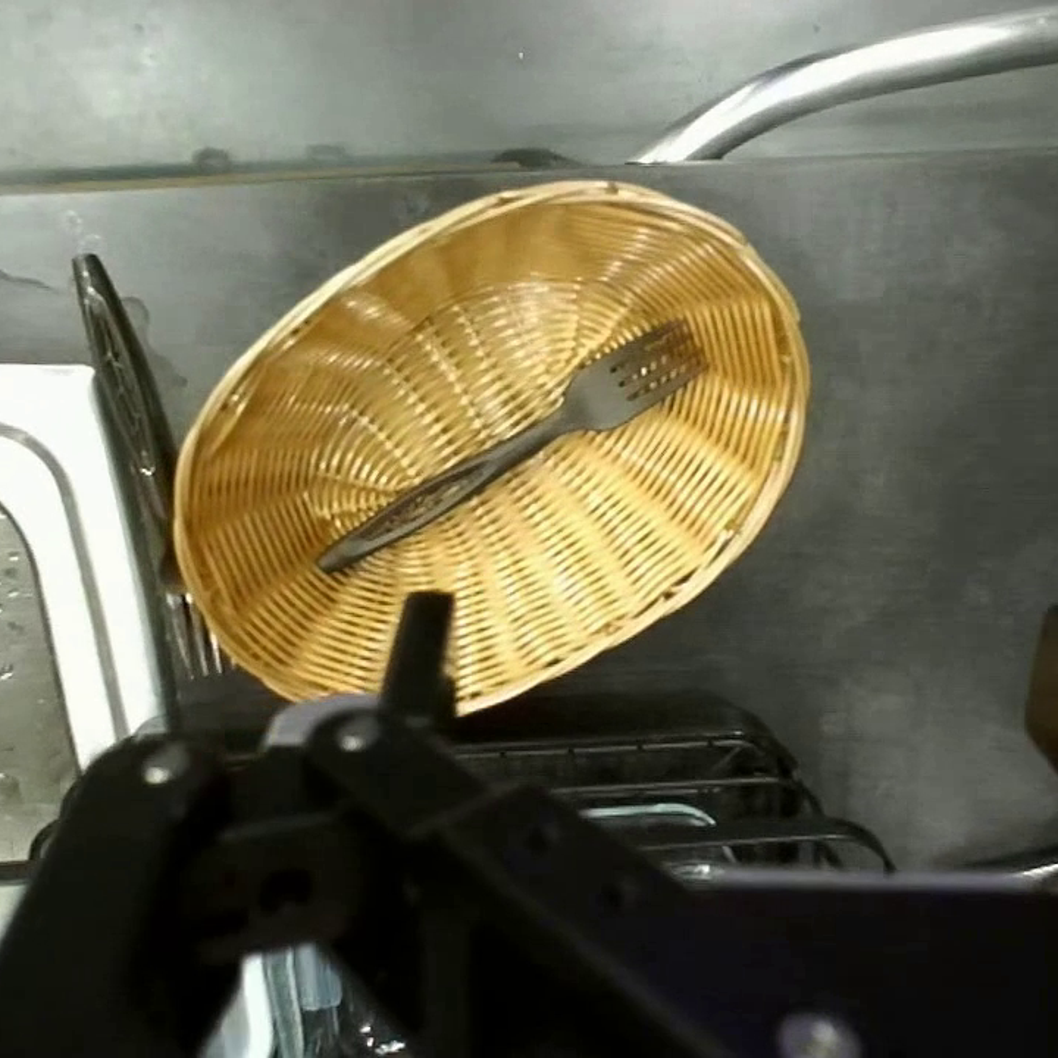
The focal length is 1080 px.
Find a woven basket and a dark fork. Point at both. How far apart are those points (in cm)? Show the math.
Woven basket: at (438, 338), depth ~ 39.5 cm
Dark fork: at (526, 440), depth ~ 40.0 cm
Difference in the image plane ~ 4.9 cm
Depth difference = 40.0 - 39.5 = 0.5 cm
Straight-line distance = sqrt(difference in the image plane**2 + depth difference**2) = sqrt(4.9**2 + 0.5**2) = 4.9 cm
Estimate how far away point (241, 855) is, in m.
0.109
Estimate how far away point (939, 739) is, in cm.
46.6
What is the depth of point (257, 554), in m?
0.387
